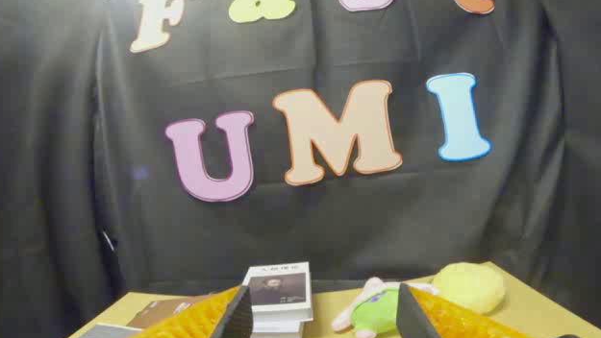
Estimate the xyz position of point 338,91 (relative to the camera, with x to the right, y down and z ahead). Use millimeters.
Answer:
(110, -270, 926)

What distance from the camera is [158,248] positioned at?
1.018 m

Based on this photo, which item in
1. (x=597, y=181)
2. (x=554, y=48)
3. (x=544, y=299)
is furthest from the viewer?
(x=554, y=48)

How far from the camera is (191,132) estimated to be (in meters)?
1.004

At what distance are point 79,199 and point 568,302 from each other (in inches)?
65.42

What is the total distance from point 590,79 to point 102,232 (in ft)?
5.597

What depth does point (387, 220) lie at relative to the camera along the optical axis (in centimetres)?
92.1

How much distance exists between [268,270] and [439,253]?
1.677 feet

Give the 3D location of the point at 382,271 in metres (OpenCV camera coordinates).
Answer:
(0.250, 0.371, 0.918)

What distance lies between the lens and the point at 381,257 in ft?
3.021

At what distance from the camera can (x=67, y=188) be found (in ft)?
2.752

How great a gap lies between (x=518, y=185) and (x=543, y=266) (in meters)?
0.342

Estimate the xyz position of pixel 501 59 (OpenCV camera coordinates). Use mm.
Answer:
(632, -410, 801)

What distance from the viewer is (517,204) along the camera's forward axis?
80.0 cm

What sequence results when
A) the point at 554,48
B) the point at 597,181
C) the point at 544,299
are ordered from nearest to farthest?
the point at 544,299
the point at 597,181
the point at 554,48

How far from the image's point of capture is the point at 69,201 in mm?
840

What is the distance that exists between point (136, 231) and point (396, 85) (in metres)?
1.047

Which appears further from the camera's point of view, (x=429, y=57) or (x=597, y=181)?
(x=429, y=57)

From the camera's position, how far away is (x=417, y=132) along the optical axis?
890mm

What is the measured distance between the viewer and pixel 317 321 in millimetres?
668

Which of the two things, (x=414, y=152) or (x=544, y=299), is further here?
(x=414, y=152)

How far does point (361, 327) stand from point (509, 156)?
2.271 feet

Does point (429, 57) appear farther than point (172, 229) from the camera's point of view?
No
